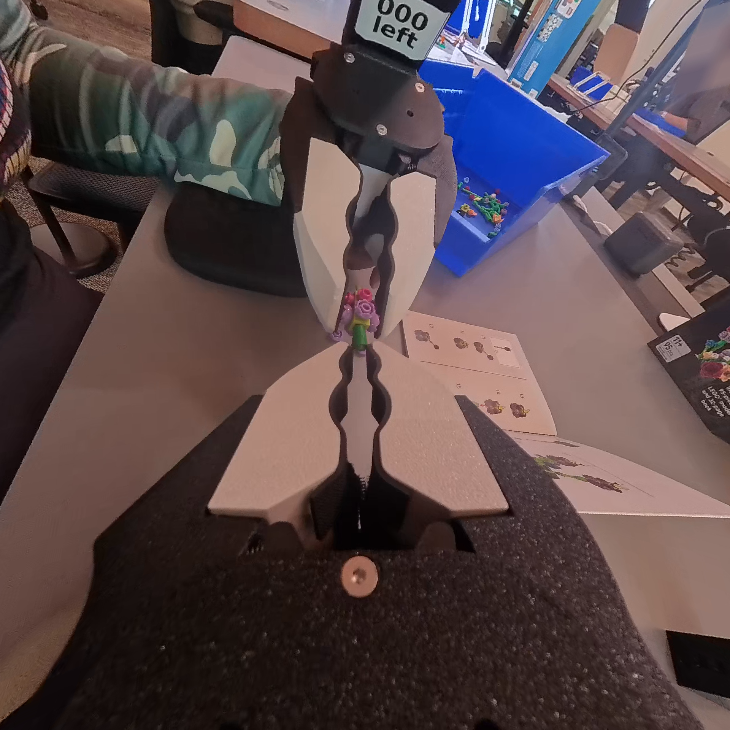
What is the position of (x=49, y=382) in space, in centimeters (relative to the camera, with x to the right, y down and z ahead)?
(-16.3, 0.9, 15.8)

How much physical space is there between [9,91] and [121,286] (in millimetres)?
96

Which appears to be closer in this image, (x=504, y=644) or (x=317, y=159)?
(x=504, y=644)

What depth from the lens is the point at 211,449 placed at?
0.077 m

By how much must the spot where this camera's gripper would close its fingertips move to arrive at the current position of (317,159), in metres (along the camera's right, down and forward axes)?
(-0.021, -0.090, 0.001)

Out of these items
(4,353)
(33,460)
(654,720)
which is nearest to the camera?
(654,720)

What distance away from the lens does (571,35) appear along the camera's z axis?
0.576 m

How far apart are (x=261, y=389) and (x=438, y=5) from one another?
0.202 metres

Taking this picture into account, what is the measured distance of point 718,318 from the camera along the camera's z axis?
0.311 meters

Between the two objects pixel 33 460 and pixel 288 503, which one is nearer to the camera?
pixel 288 503

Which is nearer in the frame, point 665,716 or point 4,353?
point 665,716

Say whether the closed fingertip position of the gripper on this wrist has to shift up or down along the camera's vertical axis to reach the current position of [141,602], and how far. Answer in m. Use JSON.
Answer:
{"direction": "down", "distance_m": 0.047}

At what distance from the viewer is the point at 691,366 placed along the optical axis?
12.88 inches

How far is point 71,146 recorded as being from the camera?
0.717 feet

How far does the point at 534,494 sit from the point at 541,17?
0.903m

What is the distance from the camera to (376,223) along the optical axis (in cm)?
17.1

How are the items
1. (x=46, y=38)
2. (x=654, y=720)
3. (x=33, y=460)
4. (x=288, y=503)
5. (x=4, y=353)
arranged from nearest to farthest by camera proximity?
(x=654, y=720)
(x=288, y=503)
(x=33, y=460)
(x=4, y=353)
(x=46, y=38)

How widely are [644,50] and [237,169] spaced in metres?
5.675

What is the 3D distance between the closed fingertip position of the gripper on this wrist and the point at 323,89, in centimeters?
12.8

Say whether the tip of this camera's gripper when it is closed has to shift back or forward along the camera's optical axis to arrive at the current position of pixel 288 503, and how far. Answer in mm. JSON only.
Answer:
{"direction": "back", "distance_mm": 80}

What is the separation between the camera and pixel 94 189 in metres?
0.275

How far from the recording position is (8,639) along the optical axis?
10.4 cm

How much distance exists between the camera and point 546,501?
66mm

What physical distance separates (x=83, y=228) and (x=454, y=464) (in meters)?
1.413

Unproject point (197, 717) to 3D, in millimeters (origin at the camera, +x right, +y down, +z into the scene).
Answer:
(-20, 43, 37)

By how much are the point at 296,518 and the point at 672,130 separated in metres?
3.034

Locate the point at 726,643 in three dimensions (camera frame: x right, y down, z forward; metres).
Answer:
(0.186, 0.144, 0.158)
